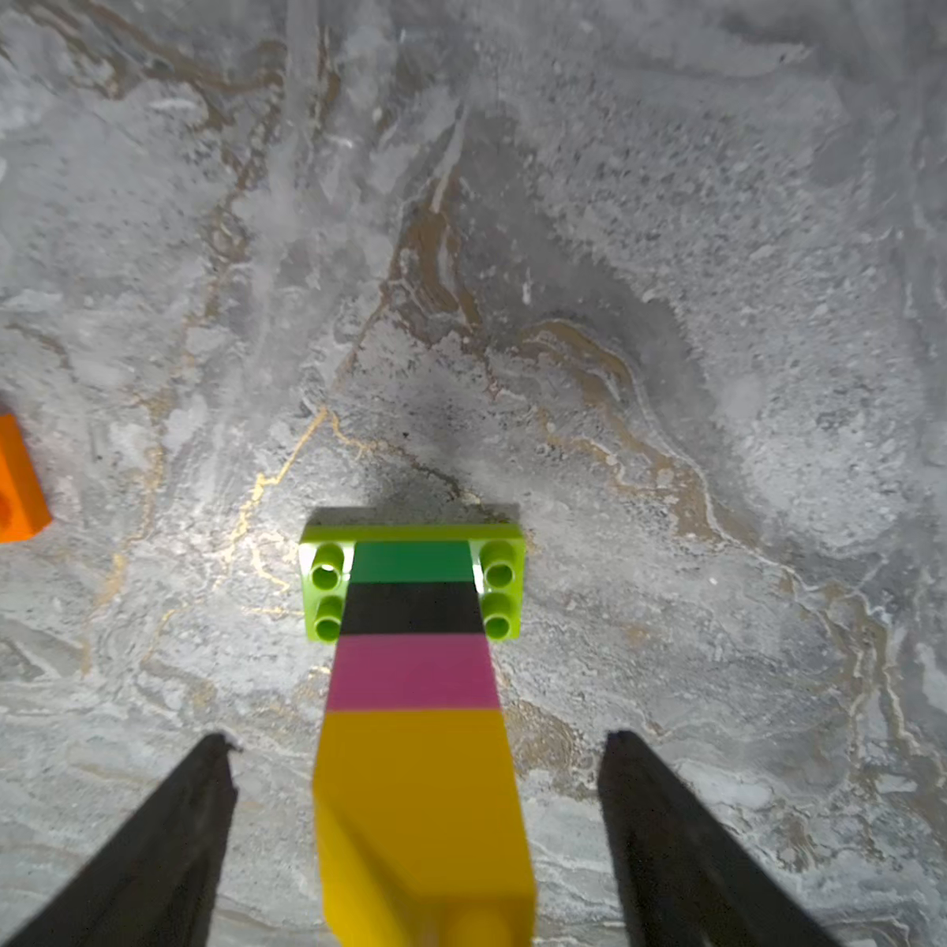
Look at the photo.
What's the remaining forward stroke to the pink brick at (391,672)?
0.9 centimeters
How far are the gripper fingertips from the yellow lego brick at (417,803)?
1.8 centimeters
